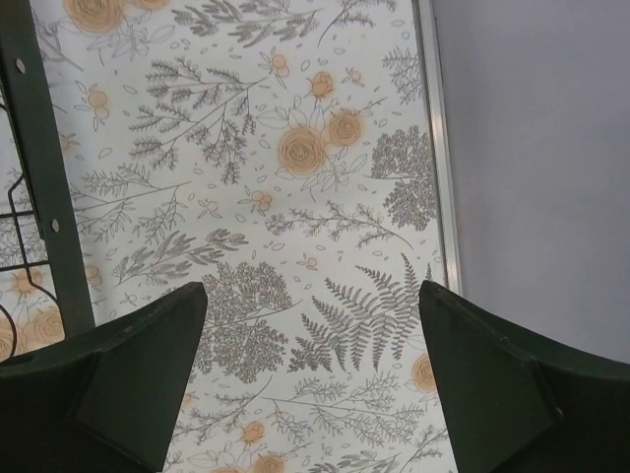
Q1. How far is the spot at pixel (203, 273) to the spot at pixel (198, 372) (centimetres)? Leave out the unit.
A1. 8.6

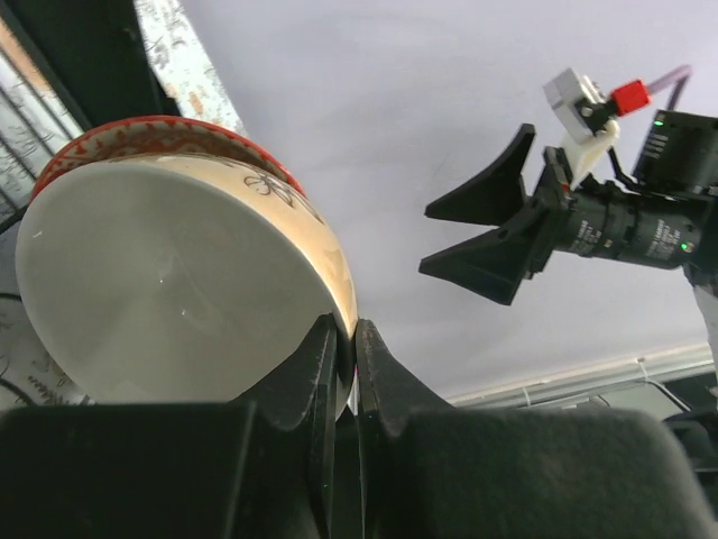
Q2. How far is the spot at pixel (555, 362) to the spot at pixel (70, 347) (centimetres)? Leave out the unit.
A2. 82.2

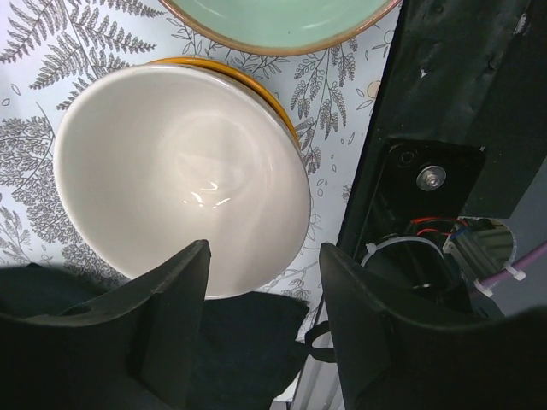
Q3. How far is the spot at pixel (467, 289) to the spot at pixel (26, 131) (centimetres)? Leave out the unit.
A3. 29.0

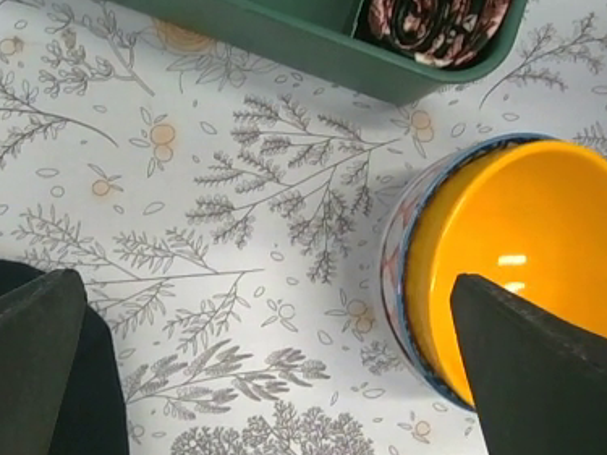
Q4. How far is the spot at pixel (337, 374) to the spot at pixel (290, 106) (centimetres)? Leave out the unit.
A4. 14.4

